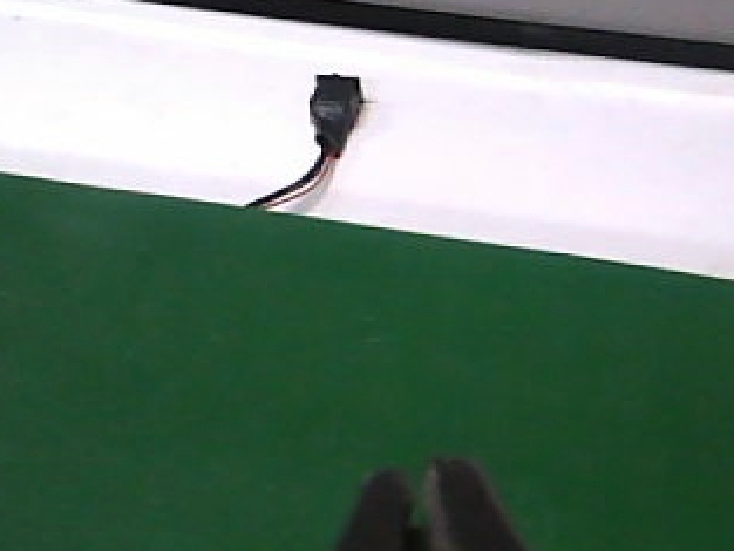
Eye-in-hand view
1. camera to the point at (x=378, y=256) distance pls
(A) 37.4 cm
(B) 18.2 cm
(C) 8.9 cm
A
2. Please report the distance between the lens and the point at (x=355, y=5).
(A) 55.8 cm
(B) 12.6 cm
(C) 26.5 cm
A
3. Depth estimate for the point at (x=252, y=291), please.
(A) 22.9 cm
(B) 37.2 cm
B
4. what is distance of the point at (x=704, y=186) to the camera
(A) 69.0 cm
(B) 46.9 cm
(C) 149.3 cm
(D) 101.5 cm
B
5. How far apart are the point at (x=252, y=291) and the point at (x=313, y=519) in real space, point to point?
(A) 4.5 cm
(B) 8.3 cm
(C) 2.5 cm
B
6. Work out how far the point at (x=355, y=5) is from the point at (x=378, y=256).
(A) 11.0 cm
(B) 5.4 cm
(C) 2.7 cm
(D) 22.2 cm
D
7. Distance of the point at (x=467, y=437) from the lens?
(A) 33.1 cm
(B) 19.2 cm
A
